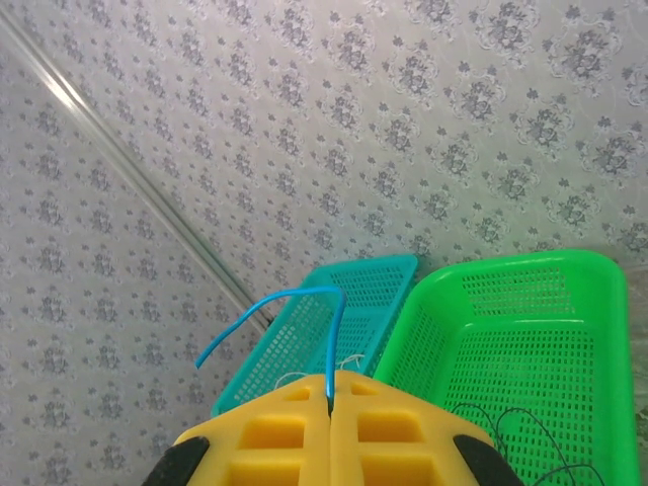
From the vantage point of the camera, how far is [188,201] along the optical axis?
84.8cm

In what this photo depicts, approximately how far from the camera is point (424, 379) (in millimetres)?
535

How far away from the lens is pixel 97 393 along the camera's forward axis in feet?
2.295

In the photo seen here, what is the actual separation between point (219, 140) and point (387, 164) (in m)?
0.308

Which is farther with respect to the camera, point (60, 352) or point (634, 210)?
point (60, 352)

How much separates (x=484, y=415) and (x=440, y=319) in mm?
148

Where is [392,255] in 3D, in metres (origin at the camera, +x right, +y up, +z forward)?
(0.117, -0.021, 0.692)

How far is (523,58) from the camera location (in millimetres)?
447

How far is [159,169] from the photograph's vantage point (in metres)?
0.819

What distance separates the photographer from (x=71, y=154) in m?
0.756

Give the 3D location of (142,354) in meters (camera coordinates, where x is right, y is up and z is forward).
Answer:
(-0.360, -0.219, 0.774)

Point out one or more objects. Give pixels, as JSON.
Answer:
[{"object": "blue cable", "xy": [331, 345]}]

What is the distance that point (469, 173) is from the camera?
56.0cm

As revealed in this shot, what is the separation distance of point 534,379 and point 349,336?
33.8 cm

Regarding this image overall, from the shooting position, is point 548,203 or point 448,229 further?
point 448,229

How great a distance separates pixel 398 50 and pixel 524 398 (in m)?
0.452

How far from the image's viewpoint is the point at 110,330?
0.740m

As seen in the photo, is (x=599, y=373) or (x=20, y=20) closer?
(x=599, y=373)
